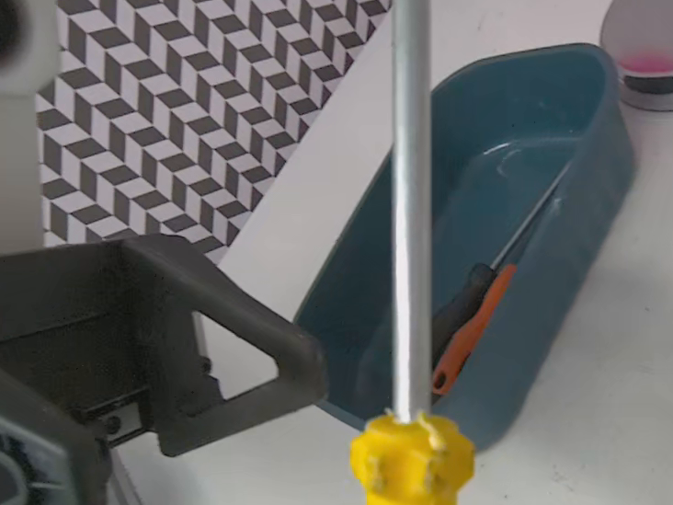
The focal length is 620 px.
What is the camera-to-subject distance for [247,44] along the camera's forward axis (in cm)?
67.1

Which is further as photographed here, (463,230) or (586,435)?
(463,230)

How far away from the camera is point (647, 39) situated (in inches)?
14.94

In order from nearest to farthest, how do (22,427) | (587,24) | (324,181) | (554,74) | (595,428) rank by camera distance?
(22,427) < (595,428) < (554,74) < (587,24) < (324,181)

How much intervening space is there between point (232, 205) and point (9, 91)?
517 millimetres

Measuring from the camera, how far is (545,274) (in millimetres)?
305

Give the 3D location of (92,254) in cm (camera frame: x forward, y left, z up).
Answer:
(19.0, 7.2, -0.2)

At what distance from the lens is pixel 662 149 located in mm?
352

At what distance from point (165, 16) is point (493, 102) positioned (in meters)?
0.358

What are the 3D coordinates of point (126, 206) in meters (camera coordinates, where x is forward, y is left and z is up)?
(0.636, 0.207, 0.039)

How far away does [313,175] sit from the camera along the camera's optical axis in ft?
2.000

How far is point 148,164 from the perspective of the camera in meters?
0.639

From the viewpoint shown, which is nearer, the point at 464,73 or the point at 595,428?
the point at 595,428

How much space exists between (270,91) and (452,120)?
1.015ft

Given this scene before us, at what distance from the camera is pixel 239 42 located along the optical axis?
666 mm

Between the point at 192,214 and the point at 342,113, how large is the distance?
188 mm

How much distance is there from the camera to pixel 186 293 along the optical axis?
175 mm

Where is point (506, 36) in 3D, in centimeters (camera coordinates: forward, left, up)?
(52.0, -14.3, 16.4)

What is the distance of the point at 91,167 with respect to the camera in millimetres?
613

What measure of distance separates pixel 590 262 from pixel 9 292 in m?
0.285

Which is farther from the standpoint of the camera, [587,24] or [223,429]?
[587,24]

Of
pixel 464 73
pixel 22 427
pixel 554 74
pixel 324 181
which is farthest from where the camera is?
pixel 324 181

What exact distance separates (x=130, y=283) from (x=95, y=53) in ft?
1.529
